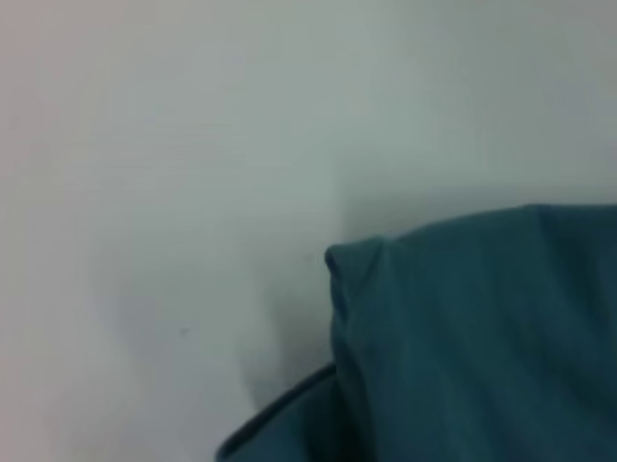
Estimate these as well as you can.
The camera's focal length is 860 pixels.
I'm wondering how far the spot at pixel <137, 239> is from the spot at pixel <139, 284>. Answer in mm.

About 12 mm, straight-line.

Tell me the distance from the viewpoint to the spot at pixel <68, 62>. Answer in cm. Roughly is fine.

Depth: 23 cm.

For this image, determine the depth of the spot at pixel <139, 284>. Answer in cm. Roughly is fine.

Around 22 cm.

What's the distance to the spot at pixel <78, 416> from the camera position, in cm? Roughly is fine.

About 20 cm from the camera.

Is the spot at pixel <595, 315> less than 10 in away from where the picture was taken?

Yes

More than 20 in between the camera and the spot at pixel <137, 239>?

No

